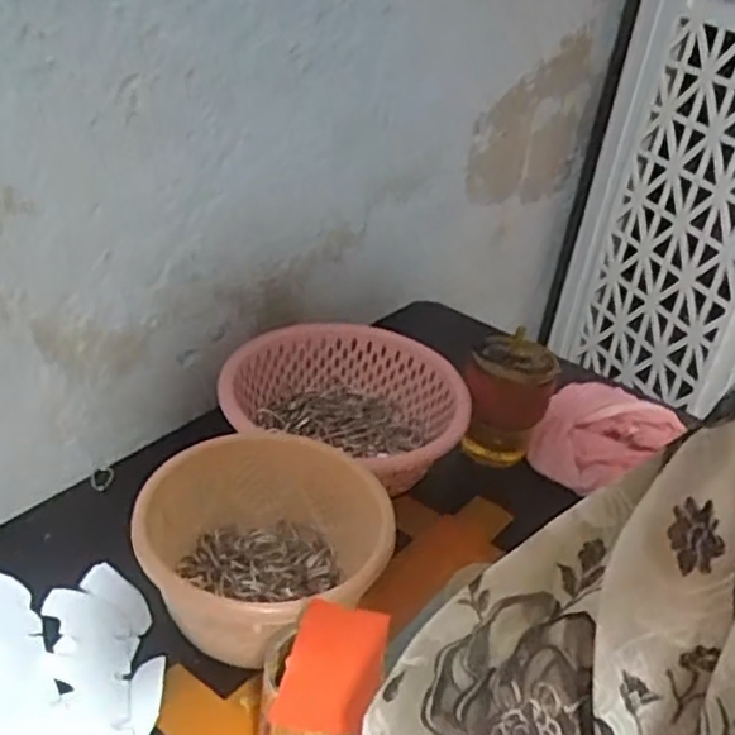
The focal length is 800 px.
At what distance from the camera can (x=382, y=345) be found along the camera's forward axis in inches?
31.86

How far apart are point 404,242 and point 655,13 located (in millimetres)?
465

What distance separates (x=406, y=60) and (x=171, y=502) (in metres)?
0.518

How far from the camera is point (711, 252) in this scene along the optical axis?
39.68 inches

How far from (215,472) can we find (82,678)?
164 mm

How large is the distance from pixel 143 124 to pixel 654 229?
29.44 inches

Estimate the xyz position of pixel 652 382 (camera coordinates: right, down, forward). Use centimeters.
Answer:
(39.8, 2.1, 111.2)

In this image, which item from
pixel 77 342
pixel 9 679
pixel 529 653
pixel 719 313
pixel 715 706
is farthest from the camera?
pixel 719 313

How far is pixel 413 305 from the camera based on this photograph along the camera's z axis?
40.00 inches

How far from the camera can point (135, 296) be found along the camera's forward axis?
66.0 cm

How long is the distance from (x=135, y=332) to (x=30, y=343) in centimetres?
9.9

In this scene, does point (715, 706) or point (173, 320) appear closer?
point (715, 706)

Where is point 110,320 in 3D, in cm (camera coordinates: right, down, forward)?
(-21.1, -3.8, 65.3)

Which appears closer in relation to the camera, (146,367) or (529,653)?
(529,653)

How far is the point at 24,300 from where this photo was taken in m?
0.579

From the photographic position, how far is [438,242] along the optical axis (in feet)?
3.411

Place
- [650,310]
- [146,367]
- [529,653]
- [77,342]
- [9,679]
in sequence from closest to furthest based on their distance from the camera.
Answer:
[529,653] → [9,679] → [77,342] → [146,367] → [650,310]

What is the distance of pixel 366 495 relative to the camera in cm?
59.2

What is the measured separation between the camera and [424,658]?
1.139 ft

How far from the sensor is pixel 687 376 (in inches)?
41.15

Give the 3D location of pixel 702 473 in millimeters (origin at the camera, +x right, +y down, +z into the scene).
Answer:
(126, 40, 299)

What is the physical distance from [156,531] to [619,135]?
879mm

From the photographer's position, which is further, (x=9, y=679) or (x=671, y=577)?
(x=9, y=679)
